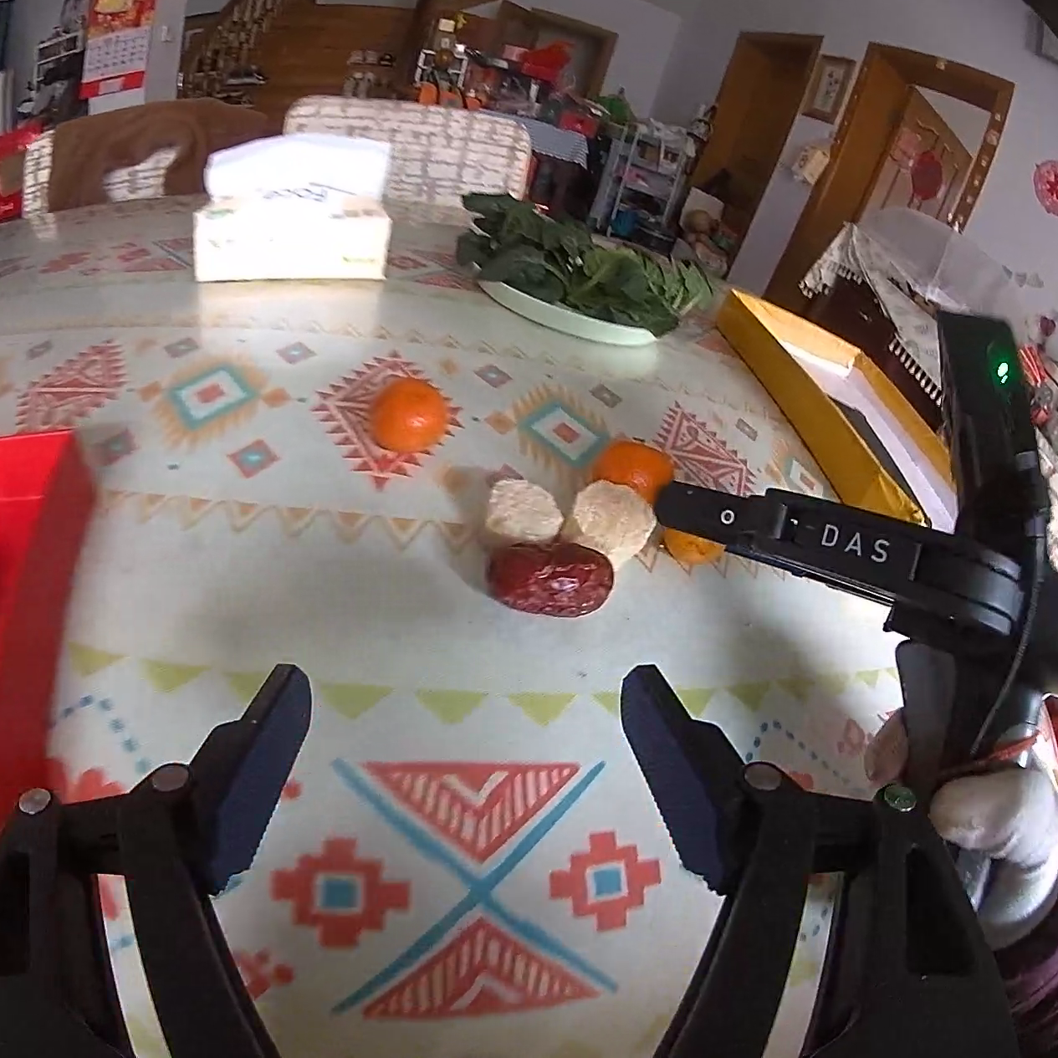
Q: How much jaw opening does the dark brown date near (549, 580) require? I need it in m. Just the number.
A: 0.025
Q: Camera-wise, the dark brown date near (549, 580) or the tissue box near (242, 237), which is closer?
A: dark brown date
Q: Can u tell how long the dark brown date near (549, 580) is
I need it in m. Just the number.
A: 0.044
